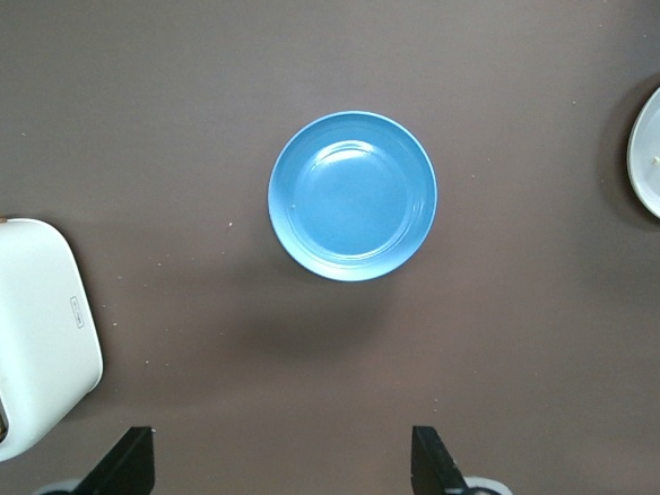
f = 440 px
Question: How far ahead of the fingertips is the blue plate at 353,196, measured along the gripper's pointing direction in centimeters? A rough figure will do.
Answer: around 38 centimeters

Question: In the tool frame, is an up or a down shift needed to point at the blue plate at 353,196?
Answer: up

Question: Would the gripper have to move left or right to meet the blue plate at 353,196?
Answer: right

